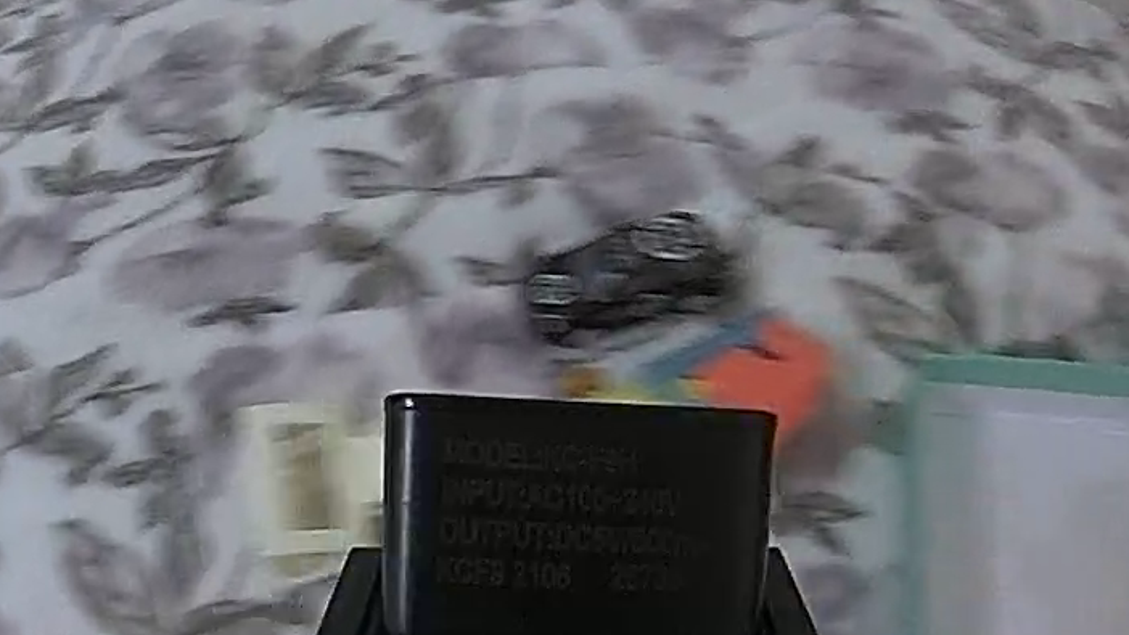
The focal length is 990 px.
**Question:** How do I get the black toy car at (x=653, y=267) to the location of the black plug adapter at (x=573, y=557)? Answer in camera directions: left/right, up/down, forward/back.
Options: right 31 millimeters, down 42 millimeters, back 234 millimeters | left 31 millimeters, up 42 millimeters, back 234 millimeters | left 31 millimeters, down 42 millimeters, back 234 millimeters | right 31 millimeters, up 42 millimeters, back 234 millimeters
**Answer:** left 31 millimeters, down 42 millimeters, back 234 millimeters

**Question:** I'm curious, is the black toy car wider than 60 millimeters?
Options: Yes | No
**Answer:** No

